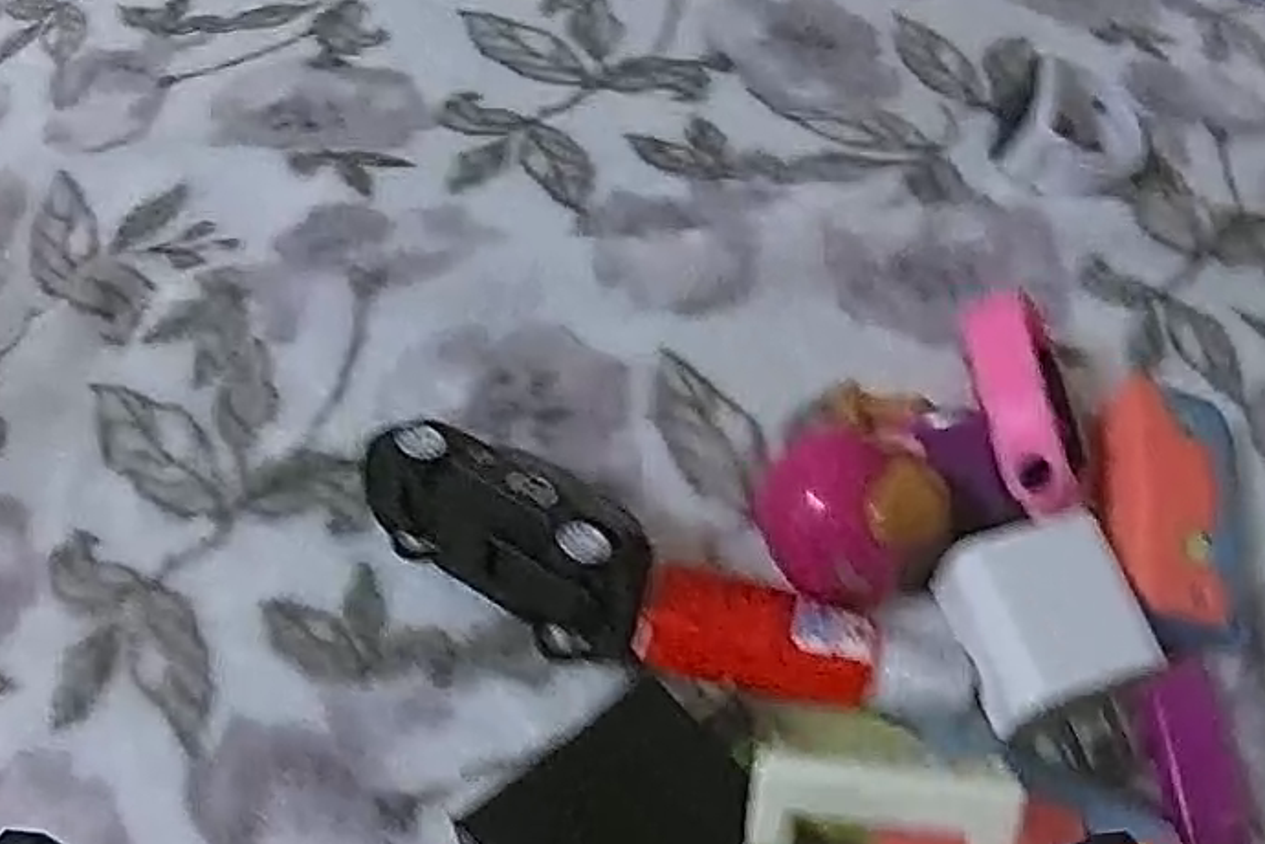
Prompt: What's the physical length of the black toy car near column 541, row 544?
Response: 72 mm.

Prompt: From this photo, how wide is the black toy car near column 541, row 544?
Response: 34 mm.

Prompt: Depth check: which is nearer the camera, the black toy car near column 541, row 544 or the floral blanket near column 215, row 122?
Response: The black toy car.

